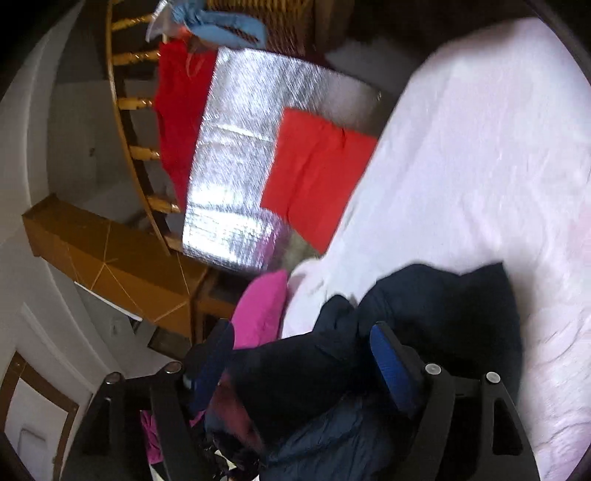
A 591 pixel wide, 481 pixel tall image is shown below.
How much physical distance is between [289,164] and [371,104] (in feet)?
1.209

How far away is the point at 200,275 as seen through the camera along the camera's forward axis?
1070 mm

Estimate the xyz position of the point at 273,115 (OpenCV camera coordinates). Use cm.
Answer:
(-8.8, -50.1, 67.4)

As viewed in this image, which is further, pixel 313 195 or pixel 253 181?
pixel 253 181

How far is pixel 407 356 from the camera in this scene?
8.0cm

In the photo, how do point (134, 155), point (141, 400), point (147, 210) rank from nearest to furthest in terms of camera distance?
point (141, 400), point (134, 155), point (147, 210)

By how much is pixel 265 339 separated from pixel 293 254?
1.706ft

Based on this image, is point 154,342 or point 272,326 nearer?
point 272,326

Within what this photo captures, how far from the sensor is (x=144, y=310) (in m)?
1.031

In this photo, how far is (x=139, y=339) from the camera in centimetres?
339.7

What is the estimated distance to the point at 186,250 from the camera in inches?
40.10

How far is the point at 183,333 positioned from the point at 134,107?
120.9cm

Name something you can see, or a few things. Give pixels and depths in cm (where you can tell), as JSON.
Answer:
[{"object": "brown box", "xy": [111, 255], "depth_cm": 92.3}, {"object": "pink blanket", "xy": [480, 148]}]

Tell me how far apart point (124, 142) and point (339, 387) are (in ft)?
4.158

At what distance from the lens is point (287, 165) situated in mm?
718

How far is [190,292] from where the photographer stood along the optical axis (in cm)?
97.1

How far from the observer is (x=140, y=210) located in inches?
105.71

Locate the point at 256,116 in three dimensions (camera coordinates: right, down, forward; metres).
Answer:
(-0.148, -0.501, 0.678)
